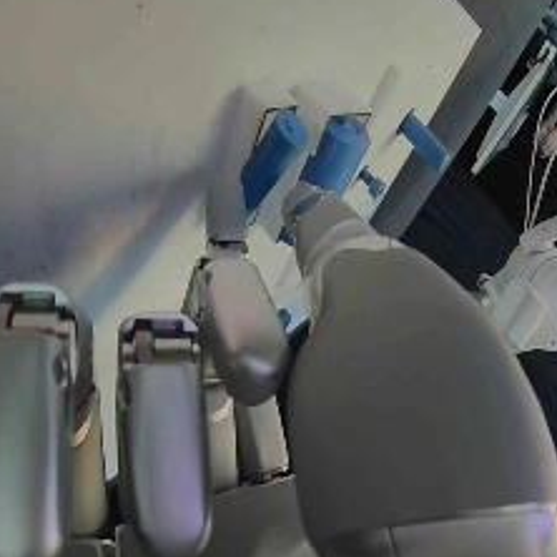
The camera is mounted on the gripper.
At what distance from the camera does the surface at x=79, y=33 appear, in cm? Answer in a sentence.
I'd say 6.3 centimeters.
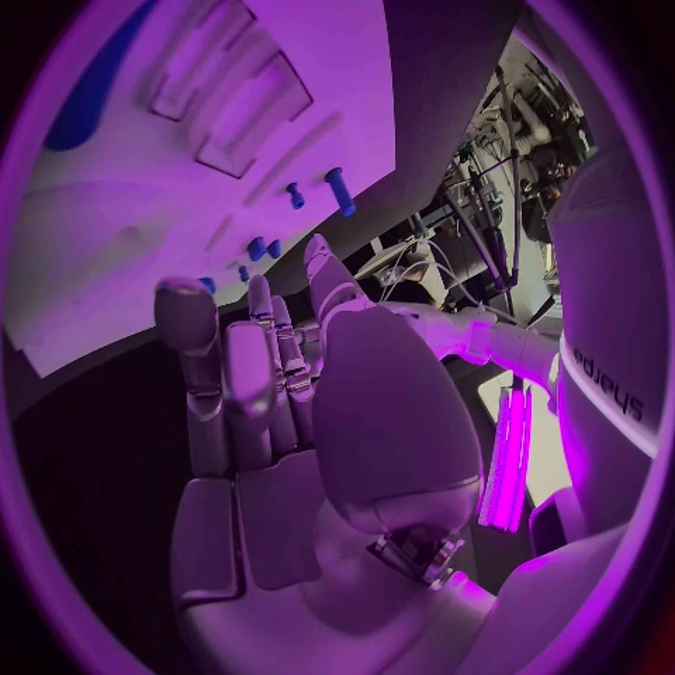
At what distance from the camera does the surface at x=369, y=163 appear, in cm? Answer in a sentence.
I'd say 19.8 centimeters.
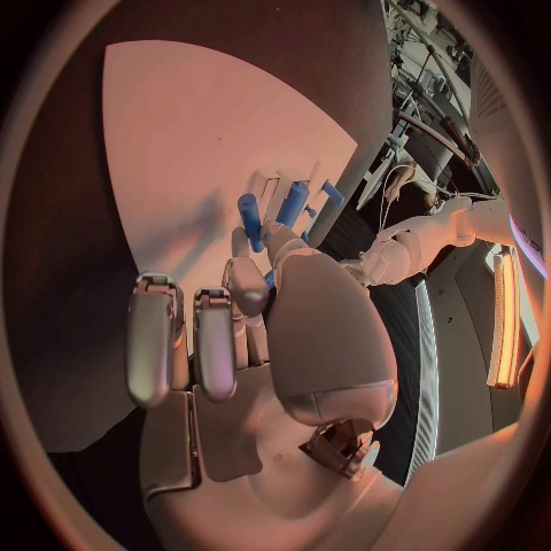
At what distance from the camera does the surface at x=276, y=123 appear, in cm? Answer in a sentence.
I'd say 10.1 centimeters.
